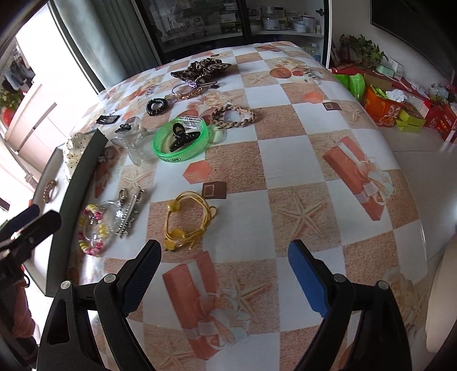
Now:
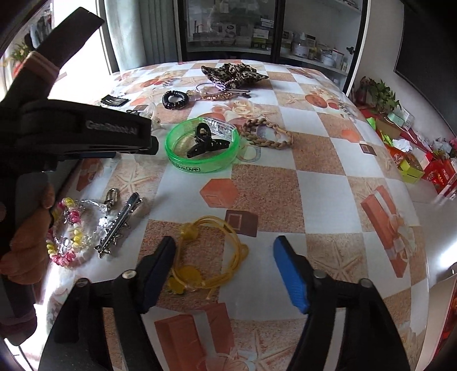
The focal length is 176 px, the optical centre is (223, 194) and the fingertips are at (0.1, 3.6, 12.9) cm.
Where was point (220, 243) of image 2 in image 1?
[200, 207]
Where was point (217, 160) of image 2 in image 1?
[191, 148]
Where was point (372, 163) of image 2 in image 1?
[336, 118]
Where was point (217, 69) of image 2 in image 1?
[185, 70]
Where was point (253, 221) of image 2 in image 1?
[223, 187]
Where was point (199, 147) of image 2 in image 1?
[178, 142]
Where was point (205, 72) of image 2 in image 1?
[175, 76]
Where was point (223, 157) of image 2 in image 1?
[196, 145]
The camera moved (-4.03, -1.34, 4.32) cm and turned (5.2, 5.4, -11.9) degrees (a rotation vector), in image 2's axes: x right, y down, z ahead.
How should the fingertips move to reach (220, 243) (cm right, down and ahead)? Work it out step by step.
In image 1: (200, 207)
Lens distortion: small
Without the rotation = (200, 207) rotated by (-5.2, -5.4, 11.9) degrees = (179, 217)
Parallax in x = 179 − 220 = -41 px
Pixels from centre = 179 − 223 = -44 px
Depth = (focal length × move right − pixels from centre × move ahead) / parallax = (176 × (-4.03) − (-44) × 4.32) / (-41) = (-709.28 − (-190.08)) / (-41) = -519.2 / (-41) = 12.7 cm
Right of the camera = (x − centre x) × depth / focal length = (220 − 223) × 12.7 / 176 = -0.2 cm
Down from the camera = (y − centre y) × depth / focal length = (243 − 194) × 12.7 / 176 = 3.5 cm
Offset = (right, down, depth) − fingertips = (-0.2, 3.5, 12.7) − (0.1, 3.6, 12.9) = (-0.3, -0.1, -0.2) cm
Is that point where the fingertips would close? yes
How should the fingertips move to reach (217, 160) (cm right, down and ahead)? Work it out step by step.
In image 1: (191, 148)
Lens distortion: small
Without the rotation = (191, 148) rotated by (-5.2, -5.4, 11.9) degrees = (183, 157)
Parallax in x = 183 − 217 = -34 px
Pixels from centre = 183 − 223 = -40 px
Depth = (focal length × move right − pixels from centre × move ahead) / parallax = (176 × (-4.03) − (-40) × 4.32) / (-34) = (-709.28 − (-172.8)) / (-34) = -536.48 / (-34) = 15.8 cm
Right of the camera = (x − centre x) × depth / focal length = (217 − 223) × 15.8 / 176 = -0.5 cm
Down from the camera = (y − centre y) × depth / focal length = (160 − 194) × 15.8 / 176 = -3.1 cm
Offset = (right, down, depth) − fingertips = (-0.5, -3.1, 15.8) − (0.1, 3.6, 12.9) = (-0.6, -6.7, 2.9) cm
Is that point where the fingertips would close? no
